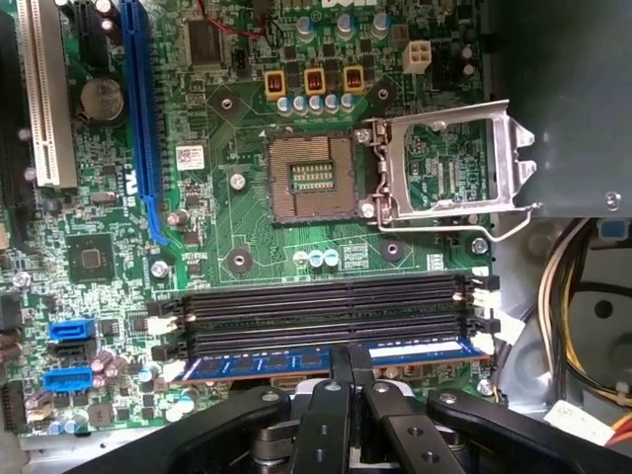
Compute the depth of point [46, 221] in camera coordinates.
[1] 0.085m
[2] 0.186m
2
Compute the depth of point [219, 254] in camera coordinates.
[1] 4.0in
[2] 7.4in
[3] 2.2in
2
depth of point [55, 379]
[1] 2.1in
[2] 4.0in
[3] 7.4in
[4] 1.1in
3
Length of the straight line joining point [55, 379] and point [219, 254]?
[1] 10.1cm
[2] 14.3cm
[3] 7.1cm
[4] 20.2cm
1
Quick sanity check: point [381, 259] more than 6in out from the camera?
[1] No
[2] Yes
2
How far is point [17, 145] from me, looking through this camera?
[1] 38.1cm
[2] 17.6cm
2
